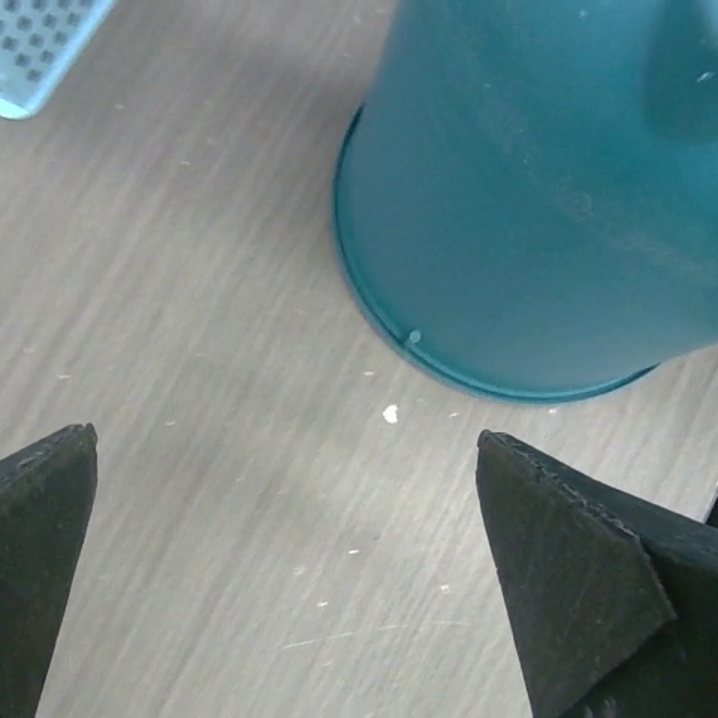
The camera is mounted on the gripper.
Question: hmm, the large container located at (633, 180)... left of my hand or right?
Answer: right

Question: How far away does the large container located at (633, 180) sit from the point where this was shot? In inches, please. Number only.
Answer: 6.4

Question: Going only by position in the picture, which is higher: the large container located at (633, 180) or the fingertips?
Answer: the large container located at (633, 180)

